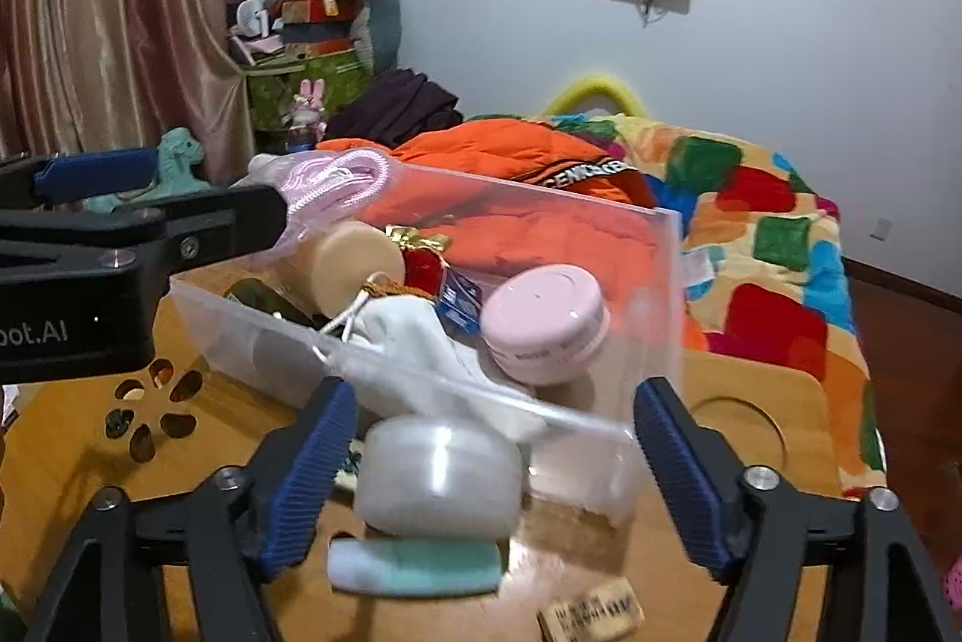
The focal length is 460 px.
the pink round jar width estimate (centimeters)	5.9
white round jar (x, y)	(440, 479)
